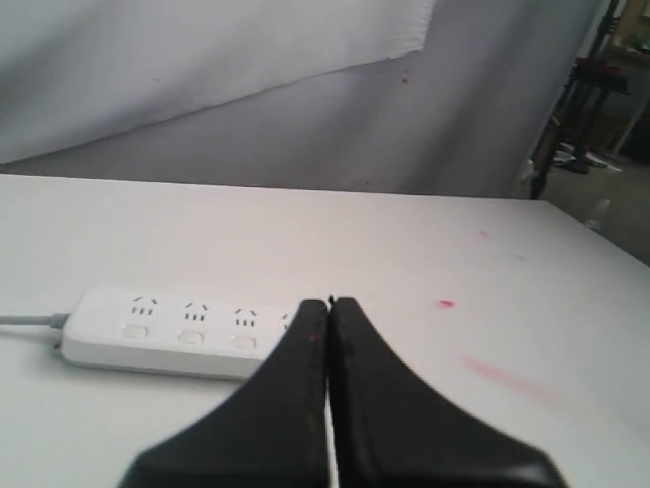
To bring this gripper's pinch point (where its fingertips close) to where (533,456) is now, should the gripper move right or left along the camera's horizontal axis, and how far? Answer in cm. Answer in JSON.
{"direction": "right", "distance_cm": 2.2}

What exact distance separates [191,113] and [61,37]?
185 mm

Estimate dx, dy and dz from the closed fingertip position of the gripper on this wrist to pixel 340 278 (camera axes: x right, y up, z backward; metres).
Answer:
(0.018, -0.032, -0.444)

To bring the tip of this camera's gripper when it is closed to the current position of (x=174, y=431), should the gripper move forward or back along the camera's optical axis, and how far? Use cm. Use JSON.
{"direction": "forward", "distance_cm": 22.7}

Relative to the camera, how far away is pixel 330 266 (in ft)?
1.900

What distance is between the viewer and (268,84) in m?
0.744

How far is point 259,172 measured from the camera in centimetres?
83.5

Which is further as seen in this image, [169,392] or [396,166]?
[396,166]

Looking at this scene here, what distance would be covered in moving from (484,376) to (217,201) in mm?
377

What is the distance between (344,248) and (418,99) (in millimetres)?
348

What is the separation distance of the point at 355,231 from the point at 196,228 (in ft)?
0.700

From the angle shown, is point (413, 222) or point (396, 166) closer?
point (413, 222)

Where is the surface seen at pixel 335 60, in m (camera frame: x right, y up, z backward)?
(0.019, 0.241, -0.752)

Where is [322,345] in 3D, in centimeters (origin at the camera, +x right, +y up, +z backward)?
(0.0, -2.3, -9.3)

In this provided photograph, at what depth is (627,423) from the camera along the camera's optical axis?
47.2 centimetres

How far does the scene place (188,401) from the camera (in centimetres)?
37.1

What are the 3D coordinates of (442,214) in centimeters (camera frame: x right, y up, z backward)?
(19.1, 1.2, -80.4)

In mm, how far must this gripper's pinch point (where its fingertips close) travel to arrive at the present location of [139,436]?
274

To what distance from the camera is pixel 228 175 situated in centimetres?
82.2

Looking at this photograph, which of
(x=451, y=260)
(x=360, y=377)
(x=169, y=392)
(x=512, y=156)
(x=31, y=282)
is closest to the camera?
(x=360, y=377)

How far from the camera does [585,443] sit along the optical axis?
434 millimetres

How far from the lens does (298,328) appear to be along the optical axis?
99 millimetres

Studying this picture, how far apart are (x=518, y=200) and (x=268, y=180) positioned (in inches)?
18.76

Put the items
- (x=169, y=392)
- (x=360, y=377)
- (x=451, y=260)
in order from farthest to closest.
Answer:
(x=451, y=260)
(x=169, y=392)
(x=360, y=377)

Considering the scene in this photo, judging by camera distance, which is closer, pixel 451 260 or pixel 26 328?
pixel 26 328

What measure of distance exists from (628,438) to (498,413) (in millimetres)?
126

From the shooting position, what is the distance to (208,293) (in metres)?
0.483
